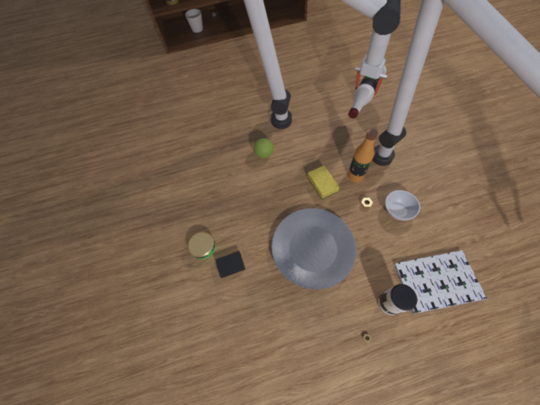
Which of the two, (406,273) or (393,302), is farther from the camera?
(406,273)

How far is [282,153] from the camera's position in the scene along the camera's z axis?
1.088 meters

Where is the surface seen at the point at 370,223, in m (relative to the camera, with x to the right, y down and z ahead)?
(0.338, 0.069, 0.935)

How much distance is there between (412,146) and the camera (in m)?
1.066

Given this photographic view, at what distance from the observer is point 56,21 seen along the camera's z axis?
63.61 inches

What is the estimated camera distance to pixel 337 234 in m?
0.915

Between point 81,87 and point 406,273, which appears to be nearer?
point 406,273

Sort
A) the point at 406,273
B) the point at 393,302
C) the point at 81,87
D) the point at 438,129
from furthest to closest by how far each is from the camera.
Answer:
1. the point at 81,87
2. the point at 438,129
3. the point at 406,273
4. the point at 393,302

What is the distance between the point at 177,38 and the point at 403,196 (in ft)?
4.418

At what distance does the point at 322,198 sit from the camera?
98.2 cm

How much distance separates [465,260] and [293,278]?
523 mm

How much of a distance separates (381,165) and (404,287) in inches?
18.67

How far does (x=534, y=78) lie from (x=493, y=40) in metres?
0.108

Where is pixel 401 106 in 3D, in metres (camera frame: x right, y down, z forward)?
(0.384, -0.279, 0.816)

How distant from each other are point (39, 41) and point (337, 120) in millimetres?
1687

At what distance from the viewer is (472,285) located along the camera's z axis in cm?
81.1

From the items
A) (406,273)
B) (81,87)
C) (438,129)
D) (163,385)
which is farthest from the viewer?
(81,87)

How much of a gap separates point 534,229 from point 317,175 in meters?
0.707

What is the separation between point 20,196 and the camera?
1.072 metres

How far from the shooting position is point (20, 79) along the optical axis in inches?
55.00

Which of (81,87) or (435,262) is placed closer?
(435,262)

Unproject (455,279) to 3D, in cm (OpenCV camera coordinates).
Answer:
(54.6, 22.6, 82.2)

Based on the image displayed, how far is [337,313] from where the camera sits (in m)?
0.814
